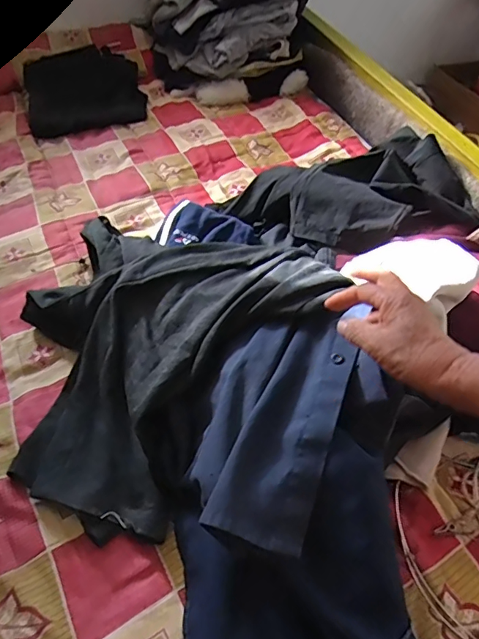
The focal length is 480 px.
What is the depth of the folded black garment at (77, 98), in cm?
106.9
